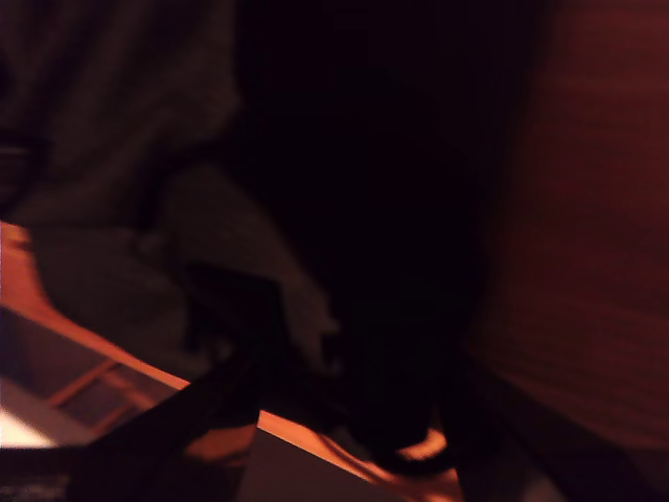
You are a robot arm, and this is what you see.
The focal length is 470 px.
pixel 378,145 / the shorts at pixel 116,137 distance: 0.100 m
pixel 643,111 / pixel 612,333 distance: 0.051 m
pixel 336,269 / pixel 375,134 distance: 0.043 m
pixel 560,114 / pixel 585,309 distance: 0.046 m
the shorts at pixel 116,137 depth from viewpoint: 0.169 m
